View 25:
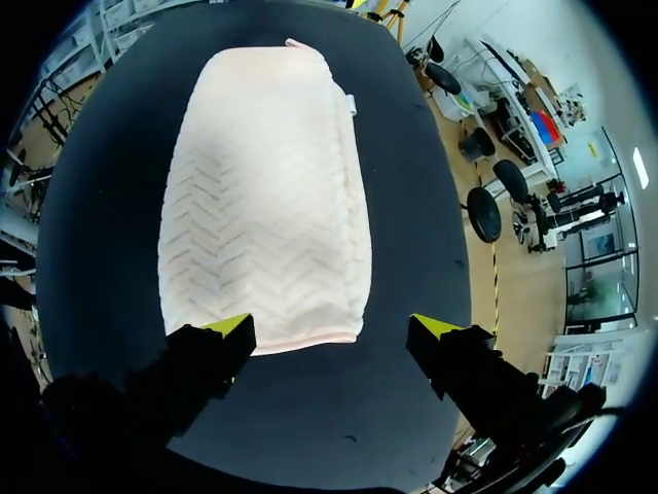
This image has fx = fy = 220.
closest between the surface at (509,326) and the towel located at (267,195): towel located at (267,195)
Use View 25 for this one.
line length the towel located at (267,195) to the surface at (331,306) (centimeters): 10.8
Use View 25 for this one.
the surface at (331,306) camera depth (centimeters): 16.9
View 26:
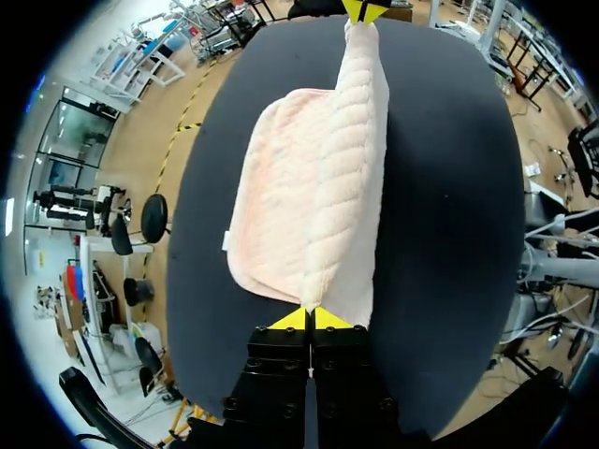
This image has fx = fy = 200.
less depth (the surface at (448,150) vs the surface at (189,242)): surface at (448,150)
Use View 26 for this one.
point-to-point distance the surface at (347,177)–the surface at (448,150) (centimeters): 23.9
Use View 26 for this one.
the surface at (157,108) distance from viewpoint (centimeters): 155.7
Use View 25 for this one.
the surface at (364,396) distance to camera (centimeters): 19.2
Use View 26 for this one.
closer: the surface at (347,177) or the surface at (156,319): surface at (347,177)
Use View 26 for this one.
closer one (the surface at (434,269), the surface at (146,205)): surface at (434,269)
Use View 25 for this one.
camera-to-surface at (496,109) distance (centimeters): 149.4
